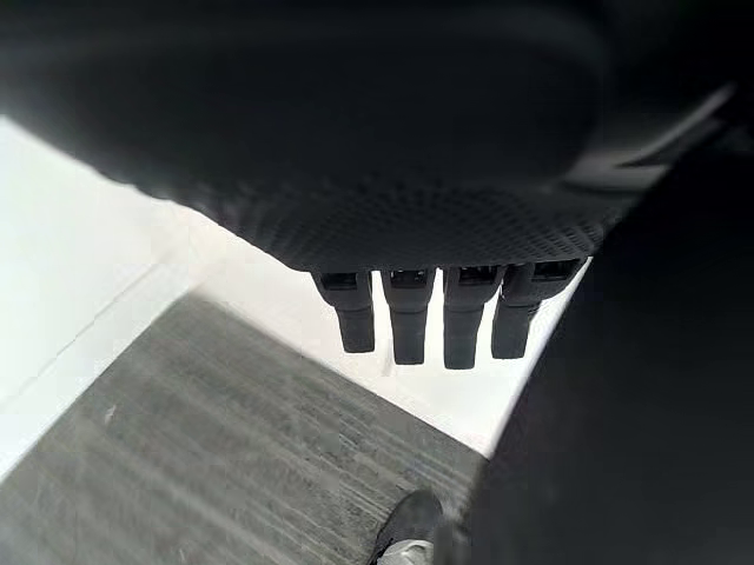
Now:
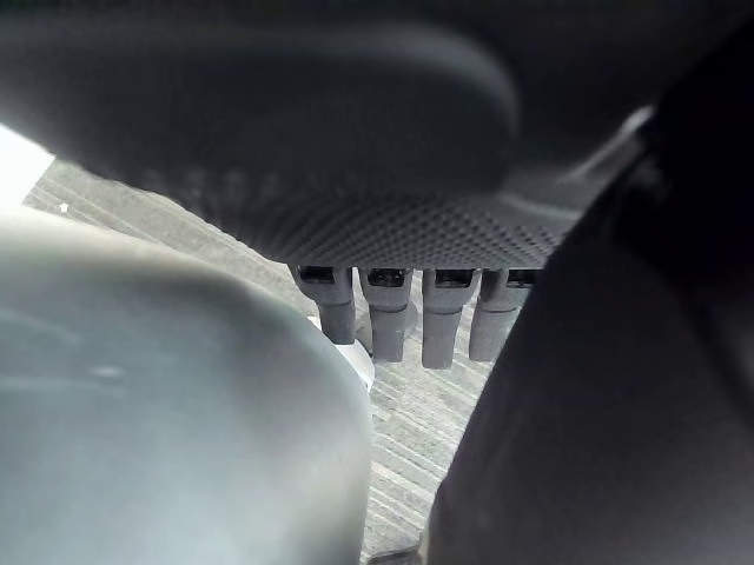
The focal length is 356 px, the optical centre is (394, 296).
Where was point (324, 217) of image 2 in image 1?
on the gripper
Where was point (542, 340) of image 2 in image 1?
on the gripper
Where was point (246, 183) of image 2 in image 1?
on the gripper
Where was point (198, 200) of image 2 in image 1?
on the gripper
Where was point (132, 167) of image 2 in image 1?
on the gripper
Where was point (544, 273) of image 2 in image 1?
on the gripper
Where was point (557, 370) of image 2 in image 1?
on the gripper
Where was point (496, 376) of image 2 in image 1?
on the gripper
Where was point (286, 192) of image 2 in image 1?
on the gripper
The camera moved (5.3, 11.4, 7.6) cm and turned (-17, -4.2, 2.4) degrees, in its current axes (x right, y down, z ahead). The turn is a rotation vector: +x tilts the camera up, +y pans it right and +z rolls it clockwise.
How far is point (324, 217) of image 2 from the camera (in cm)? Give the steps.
In image 1: it moves with the camera, so can't triangulate
Estimated depth ≈ 7.0 cm
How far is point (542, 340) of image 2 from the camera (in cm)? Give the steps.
In image 1: it moves with the camera, so can't triangulate
Estimated depth ≈ 6.7 cm
